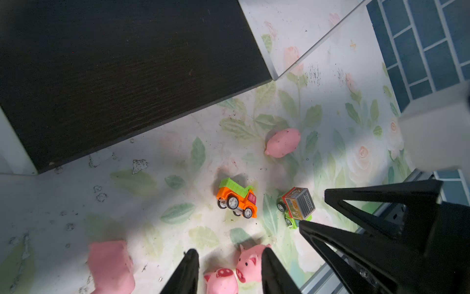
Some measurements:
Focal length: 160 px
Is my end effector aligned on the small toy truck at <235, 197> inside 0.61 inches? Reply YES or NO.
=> NO
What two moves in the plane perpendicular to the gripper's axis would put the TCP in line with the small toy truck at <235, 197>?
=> 0.007 metres right / 0.028 metres down
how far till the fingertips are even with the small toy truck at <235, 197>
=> about 0.077 metres
